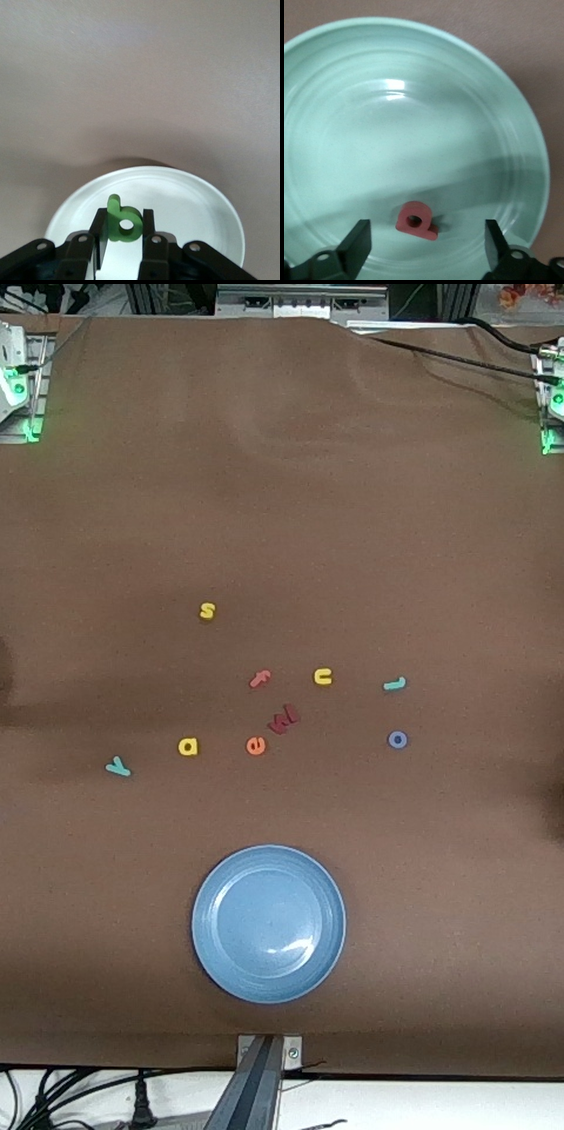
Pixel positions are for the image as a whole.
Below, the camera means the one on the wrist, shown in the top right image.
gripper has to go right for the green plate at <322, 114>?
nope
